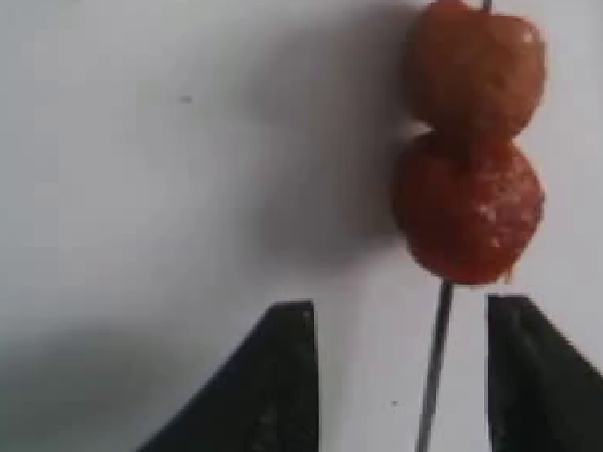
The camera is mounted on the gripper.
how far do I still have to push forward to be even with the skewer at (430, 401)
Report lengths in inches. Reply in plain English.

The approach depth from the fingertips to the skewer at (430, 401) is about 1.0in.

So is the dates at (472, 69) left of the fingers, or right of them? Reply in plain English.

To line up with the dates at (472, 69), the gripper must shift right.

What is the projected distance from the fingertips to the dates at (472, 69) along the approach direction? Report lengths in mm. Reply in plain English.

Moving straight along its axis, the tool tip reaches the level of the dates at (472, 69) after 16mm.

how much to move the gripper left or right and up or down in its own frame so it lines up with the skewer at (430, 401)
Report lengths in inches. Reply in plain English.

To line the gripper up with the skewer at (430, 401) in its own frame, it should move 0.3in to the right and 1.1in down.

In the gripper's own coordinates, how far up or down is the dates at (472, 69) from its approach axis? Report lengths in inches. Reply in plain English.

The gripper's vertical error to the dates at (472, 69), expressed in its own frame, is 1.6in up.

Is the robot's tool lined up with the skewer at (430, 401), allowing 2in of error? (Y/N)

Y

